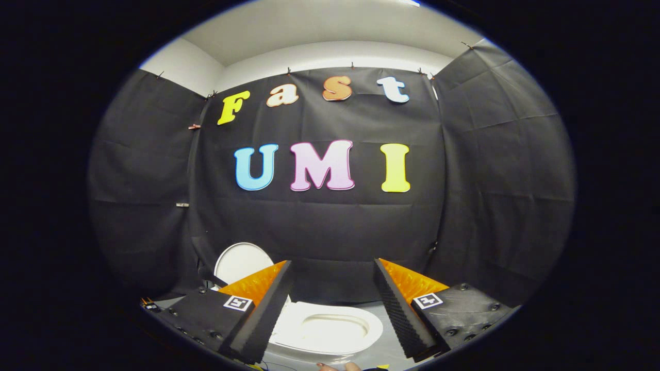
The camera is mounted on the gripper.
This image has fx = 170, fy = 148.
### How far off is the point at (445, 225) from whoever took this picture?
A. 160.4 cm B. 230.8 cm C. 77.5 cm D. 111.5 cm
C

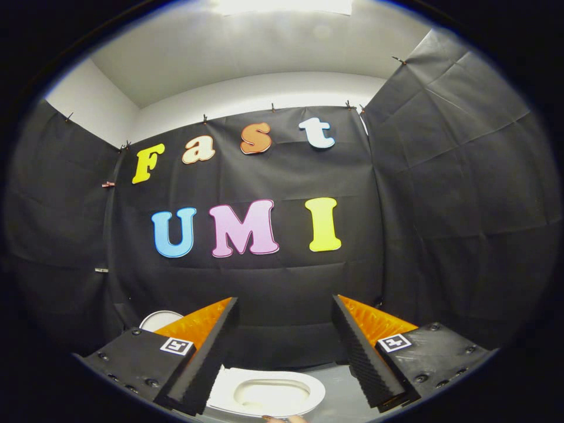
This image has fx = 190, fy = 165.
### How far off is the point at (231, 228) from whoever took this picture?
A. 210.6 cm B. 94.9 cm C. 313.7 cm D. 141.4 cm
B

